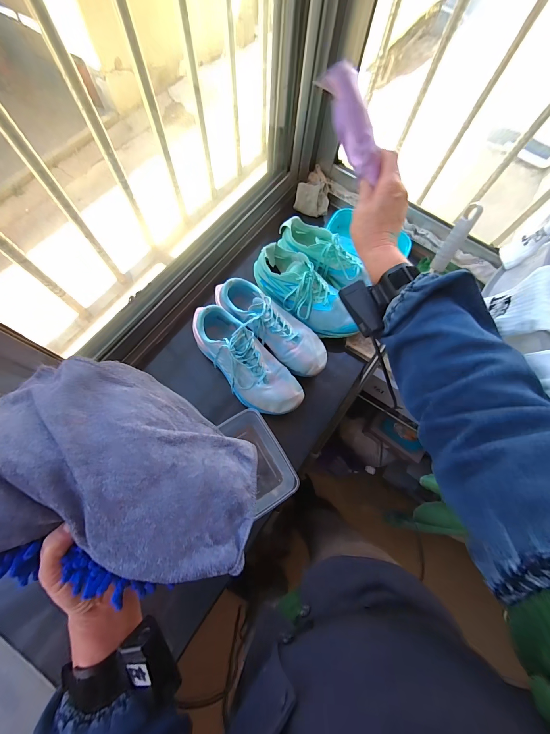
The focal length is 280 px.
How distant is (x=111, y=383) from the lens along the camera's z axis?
278 millimetres

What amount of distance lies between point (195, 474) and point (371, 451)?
0.945 metres

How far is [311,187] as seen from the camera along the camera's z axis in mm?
749

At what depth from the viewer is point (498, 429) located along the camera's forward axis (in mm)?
226

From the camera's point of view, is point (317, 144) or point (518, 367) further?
point (317, 144)

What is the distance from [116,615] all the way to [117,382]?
0.229m

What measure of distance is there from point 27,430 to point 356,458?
105.3 cm

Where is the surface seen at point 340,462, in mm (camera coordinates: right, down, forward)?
(258, 375, 1123)

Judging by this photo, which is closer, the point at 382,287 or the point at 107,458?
the point at 107,458

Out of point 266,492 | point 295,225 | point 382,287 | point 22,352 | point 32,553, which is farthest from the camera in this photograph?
point 295,225

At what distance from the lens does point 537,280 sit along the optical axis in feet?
0.999

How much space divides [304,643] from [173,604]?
336 mm

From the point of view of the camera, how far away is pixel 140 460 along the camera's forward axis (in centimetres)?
24.3

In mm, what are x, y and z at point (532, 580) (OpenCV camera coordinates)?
(148, 122, 163)

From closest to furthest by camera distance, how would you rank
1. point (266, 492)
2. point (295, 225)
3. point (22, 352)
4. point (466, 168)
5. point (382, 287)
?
point (382, 287), point (22, 352), point (266, 492), point (295, 225), point (466, 168)

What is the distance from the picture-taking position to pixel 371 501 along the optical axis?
1446mm

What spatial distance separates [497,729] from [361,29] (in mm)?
897

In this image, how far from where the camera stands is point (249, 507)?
0.279 metres

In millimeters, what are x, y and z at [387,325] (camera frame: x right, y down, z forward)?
(134, -50, 340)

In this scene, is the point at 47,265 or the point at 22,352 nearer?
the point at 22,352

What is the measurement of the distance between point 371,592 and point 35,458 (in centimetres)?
41.7

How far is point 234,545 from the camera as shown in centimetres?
26.6

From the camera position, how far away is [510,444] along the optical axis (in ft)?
0.677
